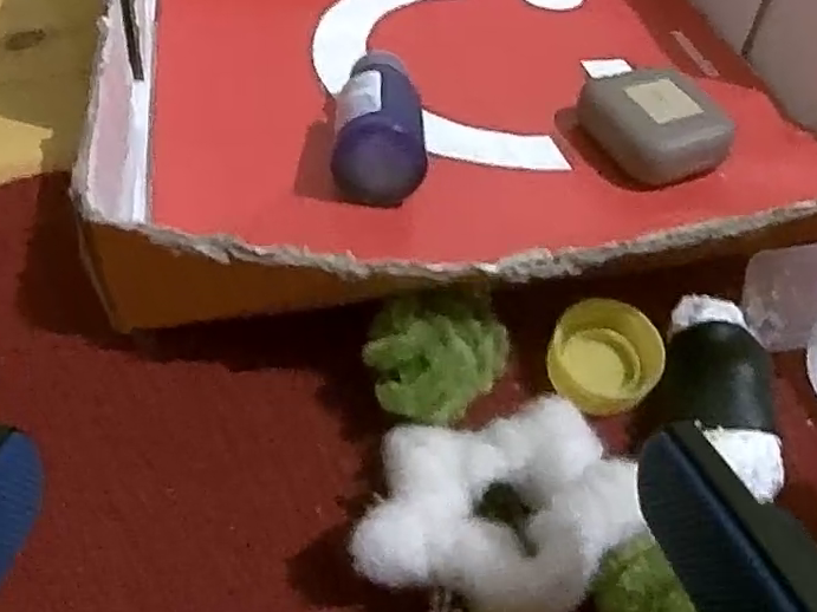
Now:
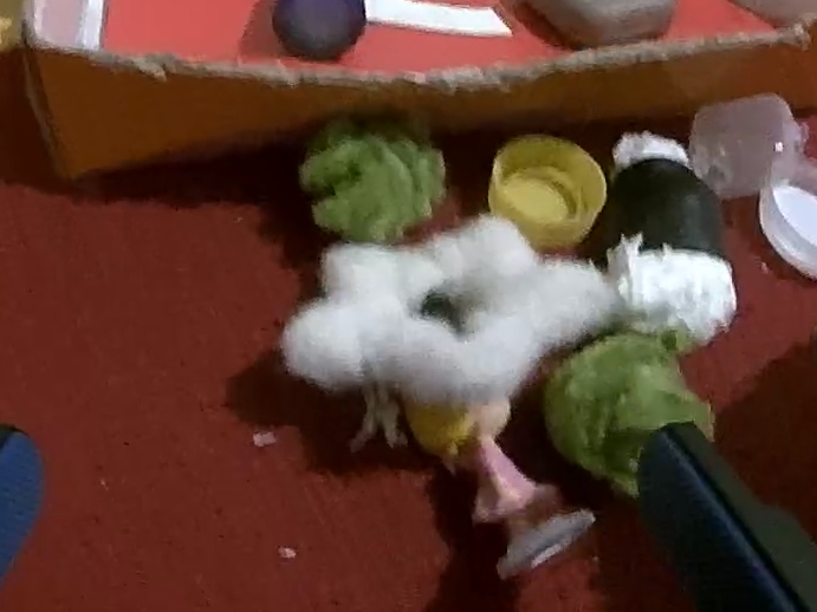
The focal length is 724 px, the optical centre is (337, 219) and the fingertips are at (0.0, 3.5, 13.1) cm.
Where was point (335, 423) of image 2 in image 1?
out of view
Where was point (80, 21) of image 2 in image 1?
[127, 153]
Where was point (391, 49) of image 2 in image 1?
[452, 191]
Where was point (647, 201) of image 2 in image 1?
[703, 374]
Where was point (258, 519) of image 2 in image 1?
out of view
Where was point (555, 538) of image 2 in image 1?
out of view
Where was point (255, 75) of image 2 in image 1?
[322, 264]
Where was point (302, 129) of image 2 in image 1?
[365, 302]
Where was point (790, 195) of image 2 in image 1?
out of view
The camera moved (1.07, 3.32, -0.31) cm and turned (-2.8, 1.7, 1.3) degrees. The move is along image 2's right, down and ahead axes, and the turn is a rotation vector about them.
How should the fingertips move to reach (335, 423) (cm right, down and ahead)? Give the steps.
Match in image 1: out of view, so can't triangulate
Depth by eye: about 14.7 cm
Right of the camera: about 0.0 cm
Down from the camera: about 4.3 cm
From the fingertips = (right, down, depth) - fingertips = (0.0, 4.3, 14.7) - (0.0, 3.5, 13.1) = (0.0, 0.8, 1.6) cm
Between the fingers? maybe
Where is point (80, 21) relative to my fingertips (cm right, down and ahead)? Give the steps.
Match in image 1: (127, 153)
Lens distortion: too large to triangulate
Depth by eye: about 21.7 cm
Right of the camera: about -8.3 cm
Down from the camera: about -6.4 cm
From the fingertips = (right, down, depth) - fingertips = (-8.3, -6.4, 21.7) - (0.0, 3.5, 13.1) = (-8.3, -9.9, 8.6) cm
Between the fingers? no
